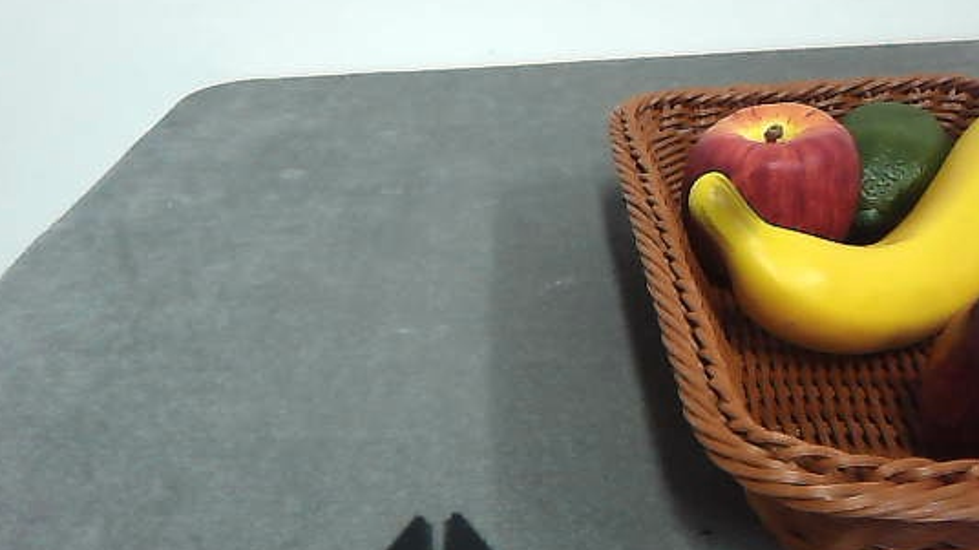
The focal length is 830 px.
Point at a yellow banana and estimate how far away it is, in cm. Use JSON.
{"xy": [824, 295], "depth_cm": 28.4}
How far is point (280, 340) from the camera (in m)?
0.375
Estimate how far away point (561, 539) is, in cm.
26.8
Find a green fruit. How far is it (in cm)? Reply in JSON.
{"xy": [903, 143], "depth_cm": 35.7}
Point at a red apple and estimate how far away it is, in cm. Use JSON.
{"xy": [788, 156], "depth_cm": 32.1}
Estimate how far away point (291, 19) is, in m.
0.690
